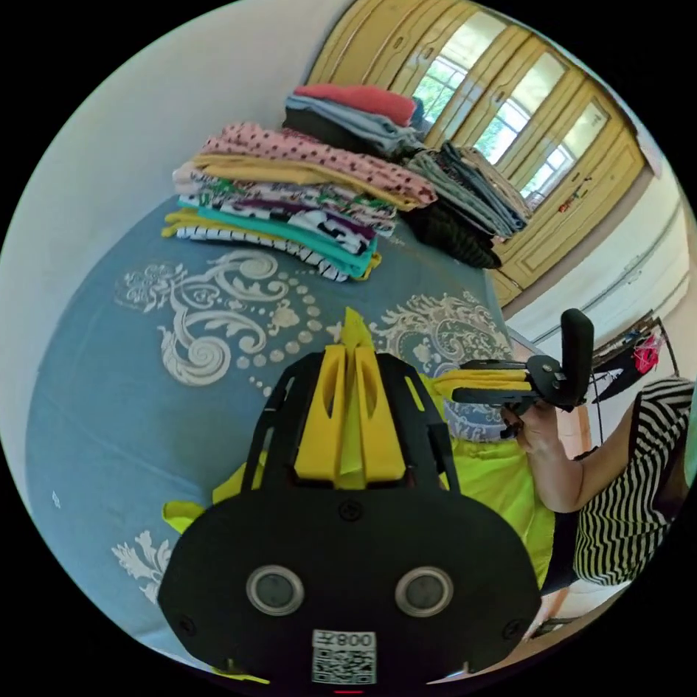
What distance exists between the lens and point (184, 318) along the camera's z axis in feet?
0.776

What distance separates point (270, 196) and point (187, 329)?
20.9 centimetres

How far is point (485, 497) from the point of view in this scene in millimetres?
249

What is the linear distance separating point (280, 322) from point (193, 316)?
128mm

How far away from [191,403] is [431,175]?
0.786m

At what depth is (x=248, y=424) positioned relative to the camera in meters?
0.214

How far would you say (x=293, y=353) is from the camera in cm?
27.1

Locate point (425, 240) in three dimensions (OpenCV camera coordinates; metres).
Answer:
(0.223, -0.314, 0.533)

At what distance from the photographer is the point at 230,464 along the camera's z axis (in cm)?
18.7

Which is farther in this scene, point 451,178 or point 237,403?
point 451,178

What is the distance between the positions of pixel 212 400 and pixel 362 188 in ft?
1.032

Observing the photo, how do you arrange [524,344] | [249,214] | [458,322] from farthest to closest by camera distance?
[524,344], [458,322], [249,214]

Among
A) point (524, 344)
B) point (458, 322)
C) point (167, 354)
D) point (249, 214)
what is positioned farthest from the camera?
point (524, 344)

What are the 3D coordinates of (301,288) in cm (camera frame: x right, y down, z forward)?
(-7.6, -9.8, 32.3)

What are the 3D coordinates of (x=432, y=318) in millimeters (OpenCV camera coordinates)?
(170, -61, 398)

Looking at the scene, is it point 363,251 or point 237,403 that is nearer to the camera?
point 237,403

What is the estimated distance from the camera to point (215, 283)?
27.6 centimetres

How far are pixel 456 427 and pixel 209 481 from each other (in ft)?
1.188

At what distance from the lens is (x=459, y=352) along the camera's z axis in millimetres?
382

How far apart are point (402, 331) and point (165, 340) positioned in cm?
36.5

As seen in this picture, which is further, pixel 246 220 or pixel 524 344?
pixel 524 344

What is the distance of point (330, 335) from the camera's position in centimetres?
30.2

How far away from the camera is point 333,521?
0.043 meters
